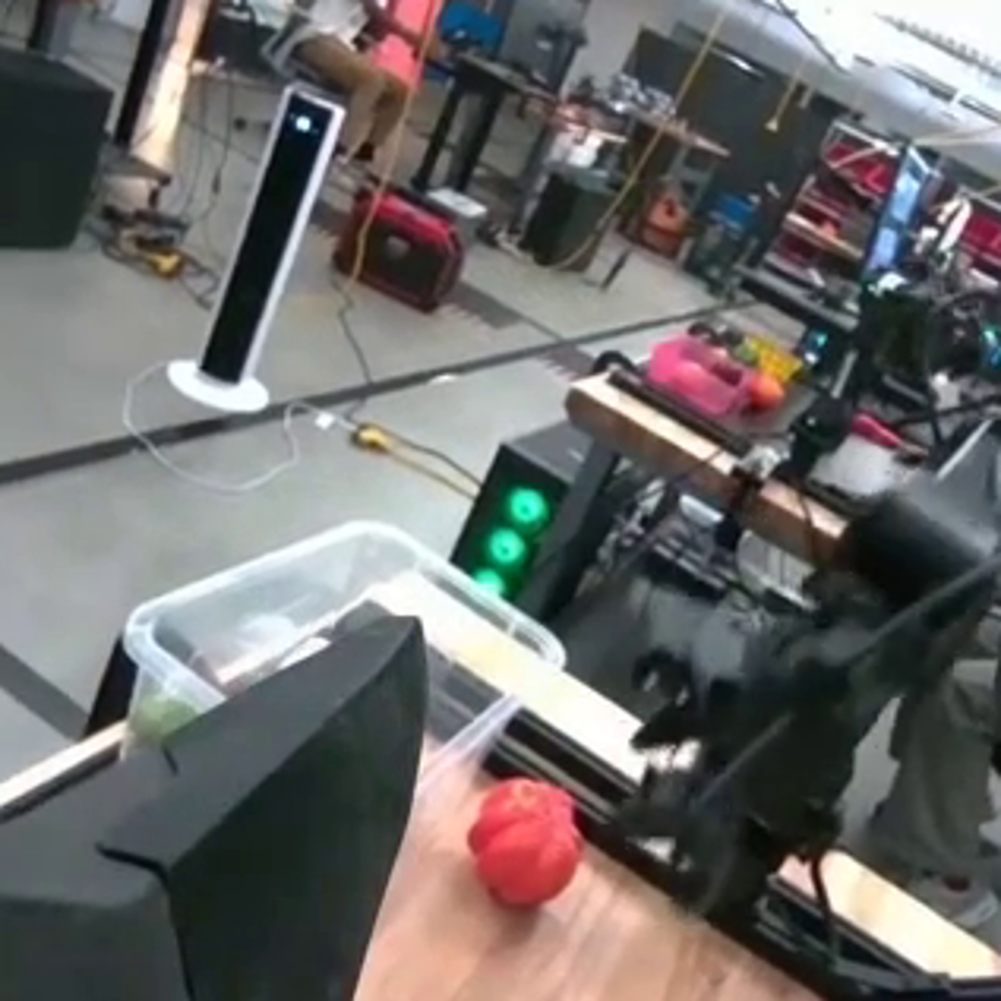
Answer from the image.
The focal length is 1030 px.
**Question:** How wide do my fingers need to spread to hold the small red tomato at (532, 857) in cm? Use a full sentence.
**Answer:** Measured across, the small red tomato at (532, 857) comes to 7.0 centimeters.

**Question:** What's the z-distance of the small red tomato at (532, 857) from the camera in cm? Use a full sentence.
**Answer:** Looking through the camera, the small red tomato at (532, 857) is about 68.2 centimeters away.

